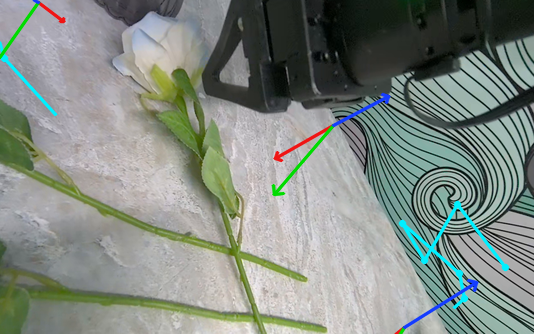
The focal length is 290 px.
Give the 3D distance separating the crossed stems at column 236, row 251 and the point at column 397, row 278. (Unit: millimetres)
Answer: 314 millimeters.
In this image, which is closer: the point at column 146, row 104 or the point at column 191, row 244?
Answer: The point at column 191, row 244.
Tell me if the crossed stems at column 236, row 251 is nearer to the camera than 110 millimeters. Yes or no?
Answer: No.
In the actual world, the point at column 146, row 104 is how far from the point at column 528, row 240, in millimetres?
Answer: 573 millimeters.
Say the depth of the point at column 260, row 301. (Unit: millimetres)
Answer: 246 millimeters.
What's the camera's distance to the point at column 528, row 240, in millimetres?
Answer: 471 millimeters.
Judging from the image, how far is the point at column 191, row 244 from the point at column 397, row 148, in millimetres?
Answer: 464 millimeters.
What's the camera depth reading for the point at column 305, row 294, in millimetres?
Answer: 290 millimeters.
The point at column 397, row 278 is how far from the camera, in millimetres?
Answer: 440 millimeters.
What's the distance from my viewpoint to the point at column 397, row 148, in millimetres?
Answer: 568 millimeters.
